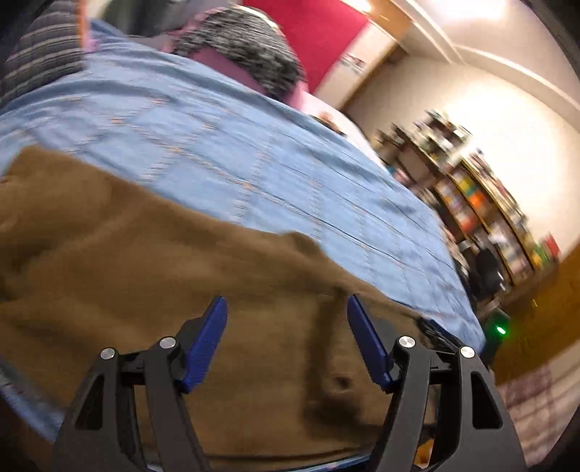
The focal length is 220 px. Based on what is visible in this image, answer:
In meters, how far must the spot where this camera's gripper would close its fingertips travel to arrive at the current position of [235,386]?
0.085

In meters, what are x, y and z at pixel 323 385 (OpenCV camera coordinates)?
(0.034, 0.134, 0.174)

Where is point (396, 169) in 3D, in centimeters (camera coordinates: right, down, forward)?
(167.6, -109.6, 304.0)

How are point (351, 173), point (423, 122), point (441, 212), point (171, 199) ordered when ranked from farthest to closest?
1. point (423, 122)
2. point (441, 212)
3. point (351, 173)
4. point (171, 199)

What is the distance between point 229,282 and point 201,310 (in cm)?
3.8

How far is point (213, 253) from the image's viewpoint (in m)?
0.197

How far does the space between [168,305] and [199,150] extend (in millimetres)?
268

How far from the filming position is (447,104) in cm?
242.5

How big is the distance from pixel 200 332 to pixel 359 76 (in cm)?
423.0

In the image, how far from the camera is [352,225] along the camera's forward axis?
18.06 inches

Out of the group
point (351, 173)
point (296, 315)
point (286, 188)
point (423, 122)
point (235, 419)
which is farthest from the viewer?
point (423, 122)

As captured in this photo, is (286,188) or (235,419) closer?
(235,419)

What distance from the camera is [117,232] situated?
14.8 cm

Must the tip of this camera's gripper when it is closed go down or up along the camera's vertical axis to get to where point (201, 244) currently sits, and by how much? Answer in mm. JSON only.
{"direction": "up", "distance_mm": 31}

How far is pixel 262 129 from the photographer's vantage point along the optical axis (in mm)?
488

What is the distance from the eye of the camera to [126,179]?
0.713 feet

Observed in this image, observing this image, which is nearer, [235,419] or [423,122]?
[235,419]

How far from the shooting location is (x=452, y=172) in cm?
215.1

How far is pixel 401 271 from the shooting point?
1.541ft

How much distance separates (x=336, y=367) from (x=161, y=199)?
0.781 feet

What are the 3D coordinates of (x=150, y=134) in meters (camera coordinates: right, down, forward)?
(-0.215, -0.166, 0.277)

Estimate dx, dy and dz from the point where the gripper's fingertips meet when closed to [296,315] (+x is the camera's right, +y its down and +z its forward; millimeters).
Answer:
(9, 38, 80)

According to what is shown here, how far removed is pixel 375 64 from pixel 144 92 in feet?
13.441

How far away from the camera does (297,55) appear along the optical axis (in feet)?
7.840

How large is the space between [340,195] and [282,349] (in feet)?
1.328

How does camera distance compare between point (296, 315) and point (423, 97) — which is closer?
point (296, 315)

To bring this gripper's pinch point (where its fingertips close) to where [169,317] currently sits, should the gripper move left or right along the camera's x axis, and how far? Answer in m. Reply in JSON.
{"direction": "left", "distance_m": 0.087}
